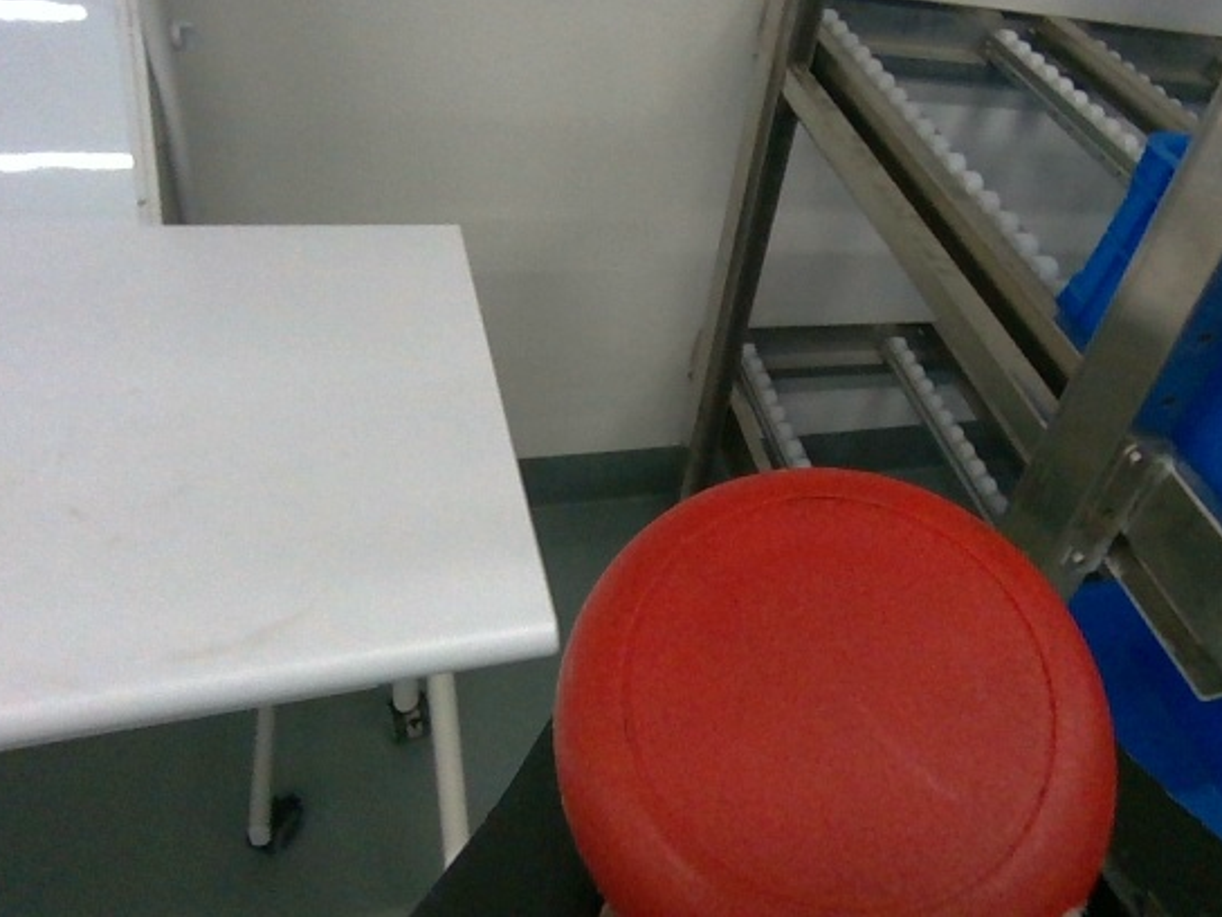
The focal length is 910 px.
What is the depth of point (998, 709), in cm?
6.2
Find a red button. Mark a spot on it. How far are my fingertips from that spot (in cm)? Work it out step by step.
Where the fingertips would meet: at (789, 601), depth ~ 10.0 cm
Red button: at (839, 695), depth ~ 6.1 cm
Forward = object depth - fingertip depth = 6.1 - 10.0 = -3.9 cm
Right of the fingertips ~ 0.0 cm
Down from the fingertips ~ -0.2 cm
Total distance = sqrt(forward**2 + right**2 + down**2) = sqrt((-3.9)**2 + 0.0**2 + (-0.2)**2) = 3.9 cm
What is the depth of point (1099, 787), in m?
0.061
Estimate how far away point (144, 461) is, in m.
0.563
